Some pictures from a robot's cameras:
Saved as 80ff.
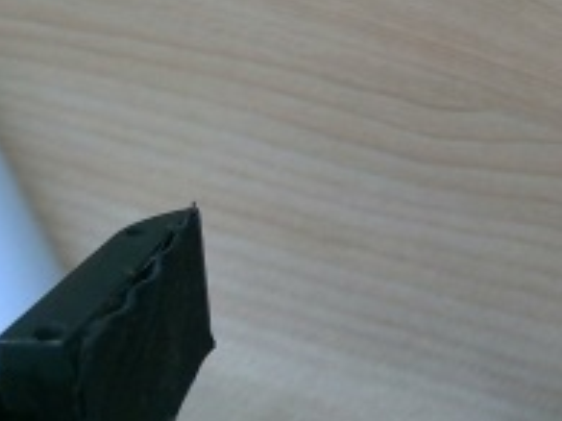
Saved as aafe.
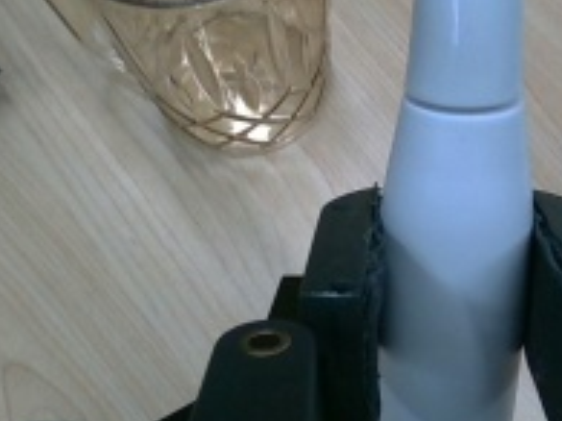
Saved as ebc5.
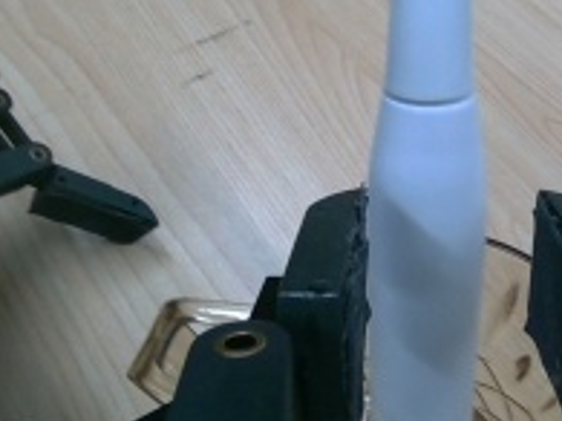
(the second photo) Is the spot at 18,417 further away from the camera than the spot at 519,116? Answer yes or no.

Yes.

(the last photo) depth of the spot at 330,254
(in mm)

84 millimeters.

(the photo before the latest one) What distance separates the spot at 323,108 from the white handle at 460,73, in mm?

181 millimeters.

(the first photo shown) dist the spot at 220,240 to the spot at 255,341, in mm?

27 millimeters.

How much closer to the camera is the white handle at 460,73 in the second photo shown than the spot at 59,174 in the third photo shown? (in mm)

154 millimeters.

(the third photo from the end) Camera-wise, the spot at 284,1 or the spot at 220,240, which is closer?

The spot at 220,240.

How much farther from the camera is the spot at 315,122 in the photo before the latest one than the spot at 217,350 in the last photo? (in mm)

185 millimeters.

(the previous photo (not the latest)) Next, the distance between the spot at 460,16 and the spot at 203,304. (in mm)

178 millimeters.

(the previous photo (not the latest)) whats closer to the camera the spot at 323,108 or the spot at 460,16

The spot at 460,16.

